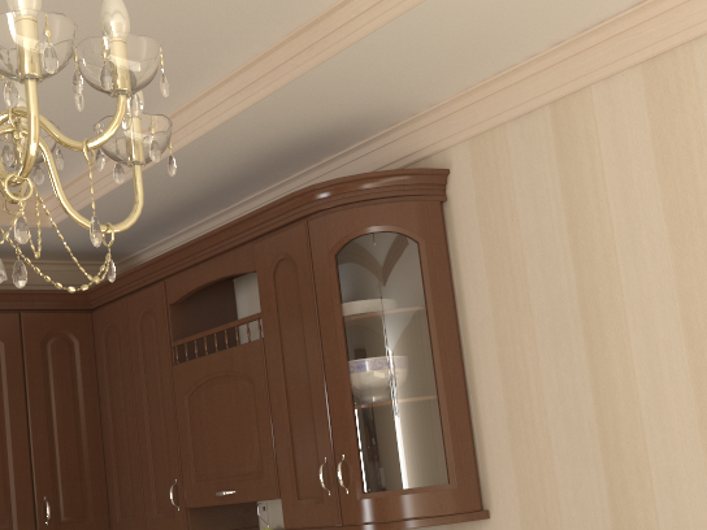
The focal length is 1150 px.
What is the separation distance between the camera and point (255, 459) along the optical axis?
3.67 m

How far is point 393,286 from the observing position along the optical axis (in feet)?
10.9

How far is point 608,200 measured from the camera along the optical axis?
295 centimetres

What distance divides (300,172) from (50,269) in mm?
1472

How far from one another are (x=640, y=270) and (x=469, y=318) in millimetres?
619

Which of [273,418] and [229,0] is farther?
[273,418]

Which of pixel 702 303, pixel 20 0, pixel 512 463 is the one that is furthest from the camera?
pixel 512 463

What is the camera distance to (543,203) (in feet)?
10.3

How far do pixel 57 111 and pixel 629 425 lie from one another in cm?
184

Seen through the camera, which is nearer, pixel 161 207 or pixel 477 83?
pixel 477 83

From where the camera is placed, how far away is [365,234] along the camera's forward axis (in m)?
3.36

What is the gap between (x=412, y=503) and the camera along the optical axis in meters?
3.20

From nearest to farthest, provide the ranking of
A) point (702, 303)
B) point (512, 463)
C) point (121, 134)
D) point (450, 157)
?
point (121, 134), point (702, 303), point (512, 463), point (450, 157)

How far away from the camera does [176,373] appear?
13.4 ft

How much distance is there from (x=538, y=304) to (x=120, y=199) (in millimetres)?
1629

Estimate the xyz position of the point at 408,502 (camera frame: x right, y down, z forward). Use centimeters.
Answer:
(15, 66, 320)

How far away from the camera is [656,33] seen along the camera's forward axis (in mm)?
2826

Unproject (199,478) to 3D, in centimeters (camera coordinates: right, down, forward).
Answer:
(-53, 74, 396)

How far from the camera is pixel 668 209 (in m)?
2.81

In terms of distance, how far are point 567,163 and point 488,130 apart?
0.32 meters

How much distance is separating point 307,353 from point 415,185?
0.60 m

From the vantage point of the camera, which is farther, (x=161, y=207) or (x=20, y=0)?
(x=161, y=207)

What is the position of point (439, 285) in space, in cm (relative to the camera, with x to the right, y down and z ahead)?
(25, 6, 335)
